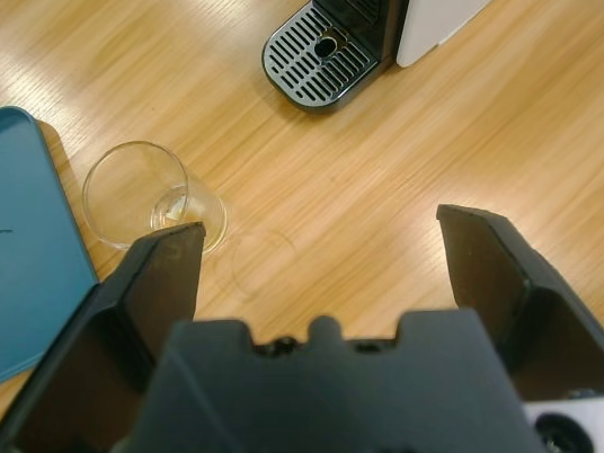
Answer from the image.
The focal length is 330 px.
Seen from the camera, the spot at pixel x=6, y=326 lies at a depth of 11.8 in.
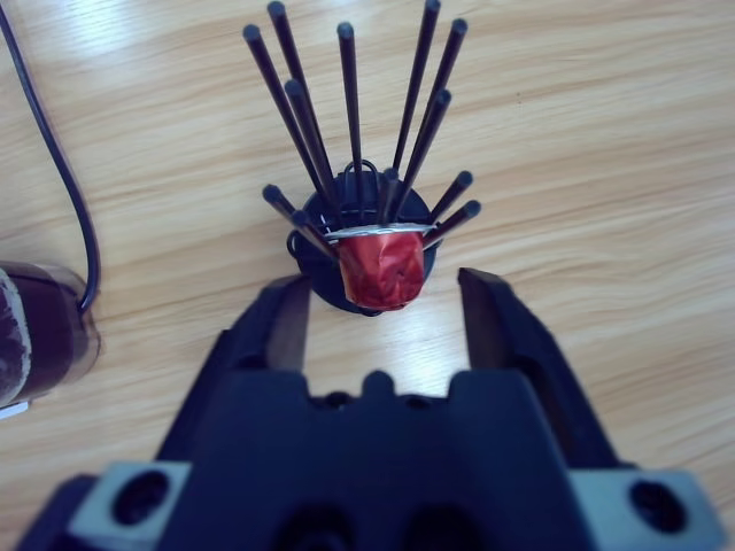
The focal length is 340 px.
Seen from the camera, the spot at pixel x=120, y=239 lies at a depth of 10.4 in.
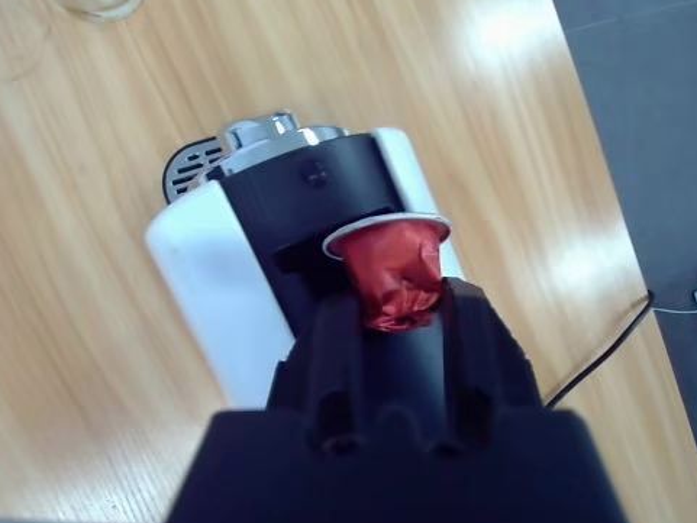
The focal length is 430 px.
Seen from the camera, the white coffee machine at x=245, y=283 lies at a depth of 5.1 in.
